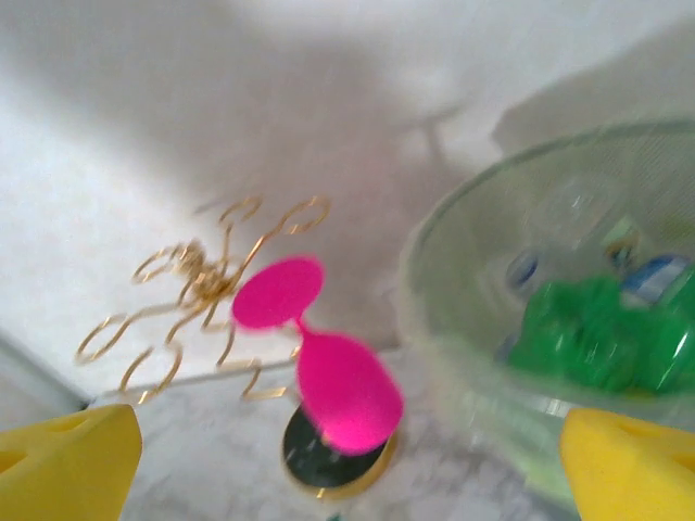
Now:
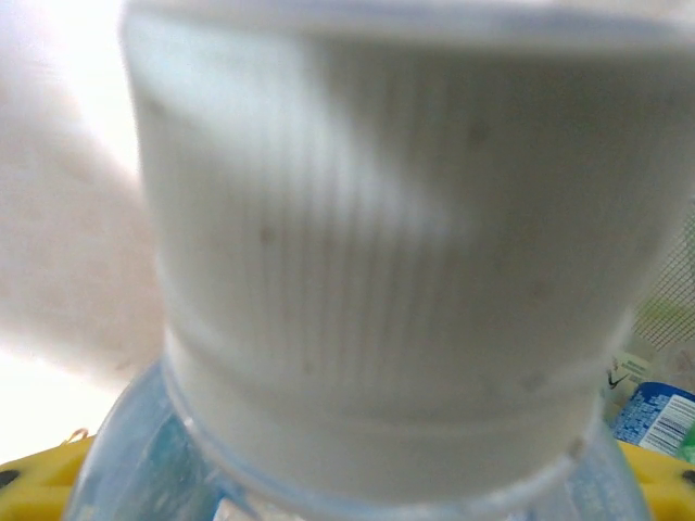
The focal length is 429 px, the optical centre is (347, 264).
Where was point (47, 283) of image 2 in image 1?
[159, 119]
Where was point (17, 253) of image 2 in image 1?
[142, 85]
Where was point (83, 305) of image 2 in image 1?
[183, 146]
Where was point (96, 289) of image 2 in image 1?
[199, 132]
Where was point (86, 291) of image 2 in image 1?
[190, 133]
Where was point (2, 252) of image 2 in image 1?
[130, 81]
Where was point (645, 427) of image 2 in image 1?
[651, 277]
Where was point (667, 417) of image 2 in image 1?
[668, 272]
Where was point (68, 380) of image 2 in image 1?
[150, 215]
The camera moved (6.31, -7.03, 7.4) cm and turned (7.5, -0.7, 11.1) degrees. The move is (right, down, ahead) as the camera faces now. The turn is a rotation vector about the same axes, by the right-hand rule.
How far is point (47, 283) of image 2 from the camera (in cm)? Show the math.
Same point in image 1: (159, 119)
Lens distortion: small
Corrected for the turn = (159, 119) rotated by (-7.5, 0.7, -11.1) degrees = (152, 216)
Disparity in x = 152 - 47 = 105 px
Pixels from centre = 152 - 347 = -195 px
Depth = (focal length · move right - pixels from centre · move ahead) / disparity = (429 · 6.31 - (-195) · 7.4) / 105 = (2706.99 - (-1443)) / 105 = 4149.99 / 105 = 39.5 cm
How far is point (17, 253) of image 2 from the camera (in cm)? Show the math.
Same point in image 1: (142, 85)
Lens distortion: small
Corrected for the turn = (142, 85) rotated by (-7.5, 0.7, -11.1) degrees = (132, 188)
Disparity in x = 132 - 17 = 115 px
Pixels from centre = 132 - 347 = -215 px
Depth = (focal length · move right - pixels from centre · move ahead) / disparity = (429 · 6.31 - (-215) · 7.4) / 115 = (2706.99 - (-1591)) / 115 = 4297.99 / 115 = 37.4 cm
